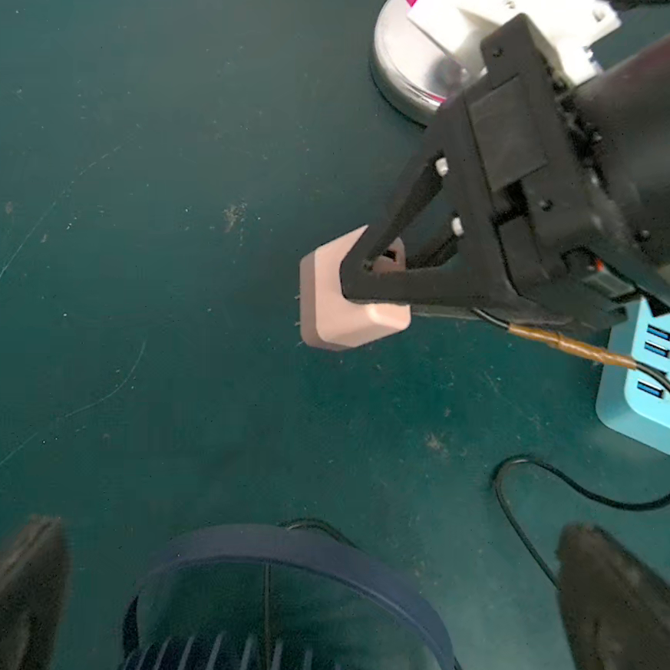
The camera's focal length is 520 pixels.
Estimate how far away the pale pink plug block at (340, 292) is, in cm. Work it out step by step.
Actual size ≈ 4.3 cm
Edge pixels: (319, 247), (365, 342)
Size in pixels = √((365 − 319)² + (342 − 247)²) = 106 px
Depth = focal length × actual size / size in pixels = 520 × 4.3 / 106 = 21.1 cm
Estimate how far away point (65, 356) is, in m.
0.31
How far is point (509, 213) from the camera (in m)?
0.16
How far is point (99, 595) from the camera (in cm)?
25.5
